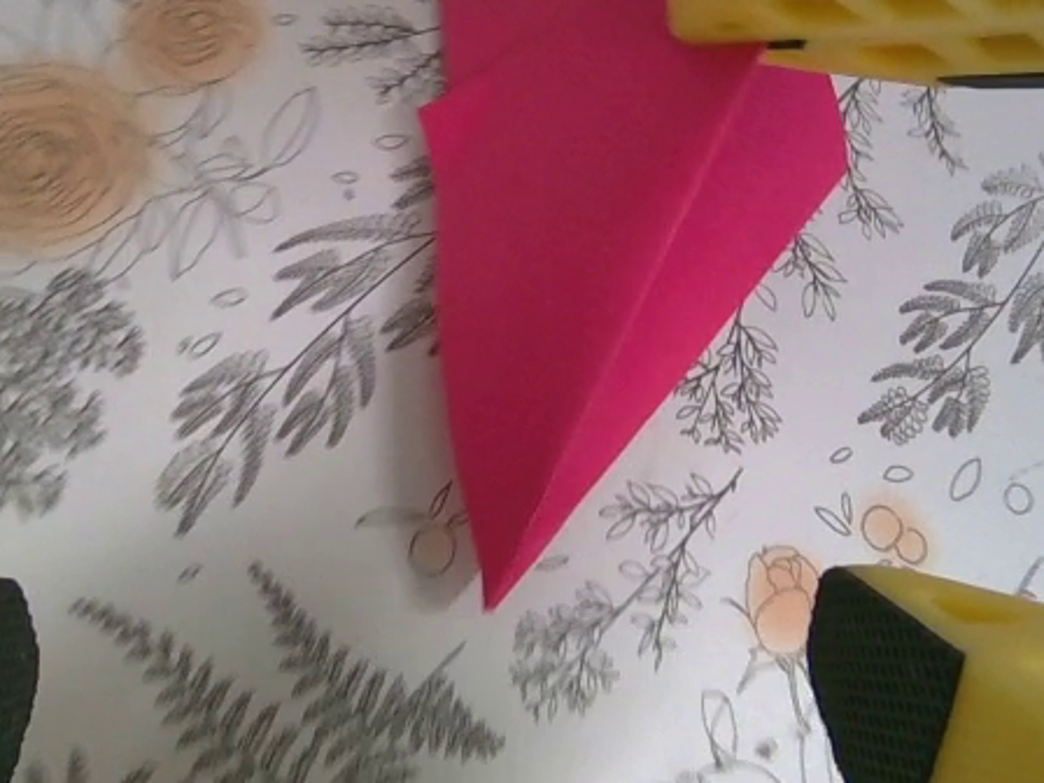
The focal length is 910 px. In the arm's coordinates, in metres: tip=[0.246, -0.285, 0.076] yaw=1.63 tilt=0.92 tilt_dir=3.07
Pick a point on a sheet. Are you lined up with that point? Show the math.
Sheet: pixel (45, 29)
Where the gripper would land, going straight down: (355, 655)
Gap right in the image ~ -0.066 m
Gap up in the image ~ 0.118 m
Image right, in the arm's axes = (cos(yaw), sin(yaw)) = (cos(1.63), sin(1.63)) = (-0.059, 0.998)
Image up, in the arm's axes = (-sin(yaw), cos(yaw)) = (-0.998, -0.059)
Move = gap right * image right + gap up * image up = -0.066 * (-0.059, 0.998) + 0.118 * (-0.998, -0.059) = (-0.114, -0.073) m
Target = tip + move = (0.246, -0.285) + (-0.114, -0.073) = (0.132, -0.358) m
Distance to move = sqrt((-0.114)**2 + (-0.073)**2) = 0.135 m
Lined up (within 0.02 m)? 0.135 >= 0.02, so no
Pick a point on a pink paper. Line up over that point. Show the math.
Pink paper: pixel (630, 173)
Where the gripper would land, going straight down: (355, 655)
Gap right in the image ~ 0.036 m
Gap up in the image ~ 0.064 m
Image right, in the arm's axes = (cos(yaw), sin(yaw)) = (cos(1.63), sin(1.63)) = (-0.059, 0.998)
Image up, in the arm's axes = (-sin(yaw), cos(yaw)) = (-0.998, -0.059)
Move = gap right * image right + gap up * image up = 0.036 * (-0.059, 0.998) + 0.064 * (-0.998, -0.059) = (-0.066, 0.032) m
Target = tip + move = (0.246, -0.285) + (-0.066, 0.032) = (0.180, -0.253) m
Distance to move = sqrt((-0.066)**2 + 0.032**2) = 0.073 m
Lined up before moving (within 0.02 m)? 0.073 >= 0.02, so no
